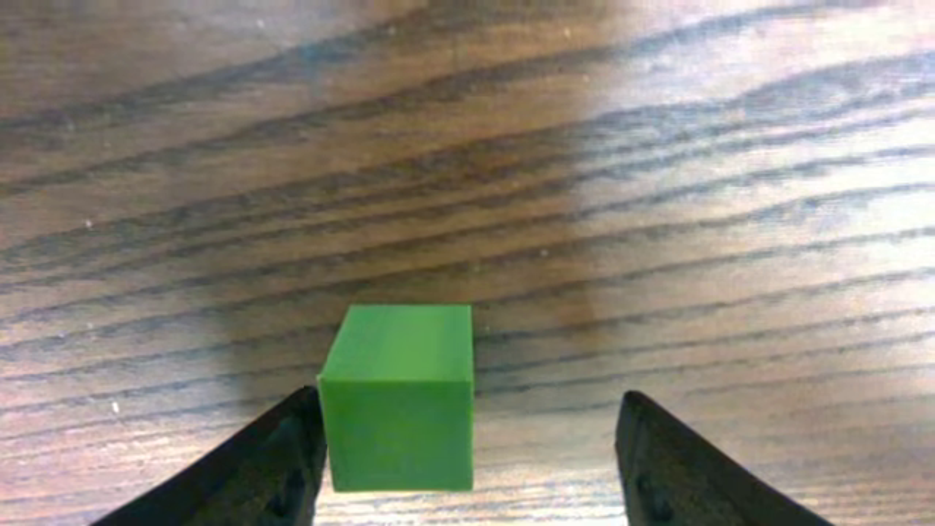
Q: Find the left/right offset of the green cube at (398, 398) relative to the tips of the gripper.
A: 11 mm to the left
